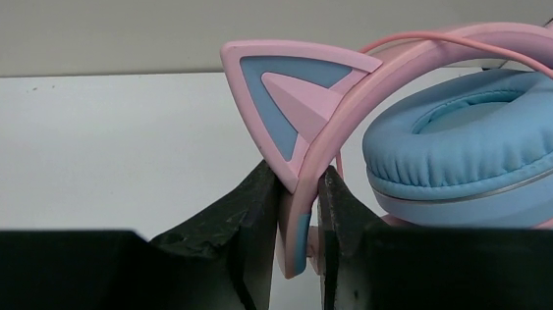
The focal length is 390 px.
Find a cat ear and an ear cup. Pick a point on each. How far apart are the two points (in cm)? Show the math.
Cat ear: pixel (288, 84), depth ≈ 12.0 cm
Ear cup: pixel (477, 135), depth ≈ 12.3 cm
Gap across the image ≈ 6.2 cm
Depth gap = 12.3 − 12.0 = 0.3 cm
Straight-line distance = √(gap across the image² + depth gap²) = √(6.2² + 0.3²) = 6.2 cm
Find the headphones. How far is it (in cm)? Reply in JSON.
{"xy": [506, 148], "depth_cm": 11.9}
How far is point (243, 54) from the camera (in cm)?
11.3
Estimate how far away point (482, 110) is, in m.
0.136
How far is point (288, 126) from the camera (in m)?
0.124
